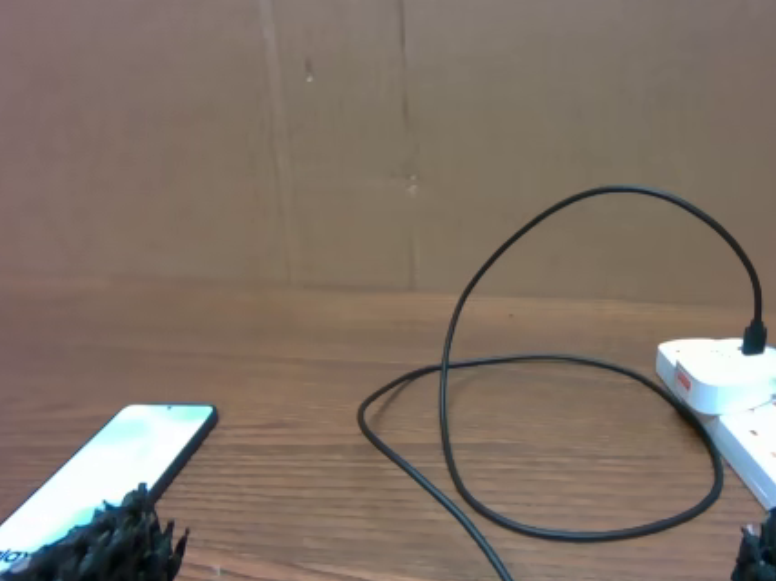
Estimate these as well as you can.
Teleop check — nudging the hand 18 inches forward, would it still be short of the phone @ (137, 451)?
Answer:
No
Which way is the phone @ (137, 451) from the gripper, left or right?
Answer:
Left.
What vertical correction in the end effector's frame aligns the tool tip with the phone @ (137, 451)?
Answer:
Down by 6.8 inches.
